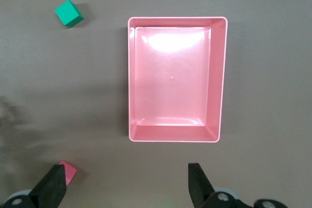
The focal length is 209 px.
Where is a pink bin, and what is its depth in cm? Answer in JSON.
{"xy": [174, 79], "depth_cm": 63.0}
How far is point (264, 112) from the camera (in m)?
0.638
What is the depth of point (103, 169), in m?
0.701
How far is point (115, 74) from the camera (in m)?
0.638
